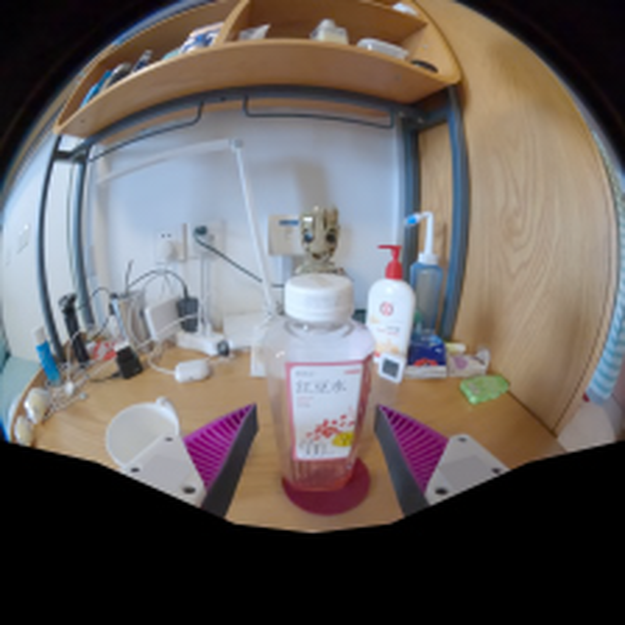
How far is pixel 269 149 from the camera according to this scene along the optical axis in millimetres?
433

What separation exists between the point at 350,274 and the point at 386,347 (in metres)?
0.248

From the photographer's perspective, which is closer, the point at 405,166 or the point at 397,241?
the point at 405,166

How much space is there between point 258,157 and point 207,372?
1.427 ft

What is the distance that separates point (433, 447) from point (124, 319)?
48.8 centimetres

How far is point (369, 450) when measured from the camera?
0.234 metres

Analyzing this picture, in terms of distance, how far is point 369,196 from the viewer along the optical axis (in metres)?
0.513

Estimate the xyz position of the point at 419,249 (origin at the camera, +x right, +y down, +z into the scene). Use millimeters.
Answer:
(252, -146, 526)

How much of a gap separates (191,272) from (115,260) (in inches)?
8.67

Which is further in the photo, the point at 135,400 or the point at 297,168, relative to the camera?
the point at 297,168

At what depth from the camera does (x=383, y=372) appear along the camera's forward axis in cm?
36.2

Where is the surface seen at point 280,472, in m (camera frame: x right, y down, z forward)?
(-0.034, 0.165, 0.208)

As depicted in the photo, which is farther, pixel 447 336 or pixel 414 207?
pixel 414 207

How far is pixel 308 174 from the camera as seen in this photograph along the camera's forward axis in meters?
0.470

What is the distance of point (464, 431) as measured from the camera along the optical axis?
0.780ft

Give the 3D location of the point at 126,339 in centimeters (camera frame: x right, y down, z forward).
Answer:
(-35.6, 5.2, 36.1)

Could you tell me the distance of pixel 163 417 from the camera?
0.544ft

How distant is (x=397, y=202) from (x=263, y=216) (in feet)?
1.042

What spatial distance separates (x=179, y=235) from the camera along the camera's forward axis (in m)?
0.454

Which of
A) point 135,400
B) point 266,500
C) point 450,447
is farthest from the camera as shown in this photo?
point 135,400

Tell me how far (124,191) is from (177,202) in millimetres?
165

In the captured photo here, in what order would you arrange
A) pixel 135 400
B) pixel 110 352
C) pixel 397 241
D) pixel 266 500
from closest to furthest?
pixel 266 500
pixel 135 400
pixel 110 352
pixel 397 241

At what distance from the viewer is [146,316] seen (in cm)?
37.8
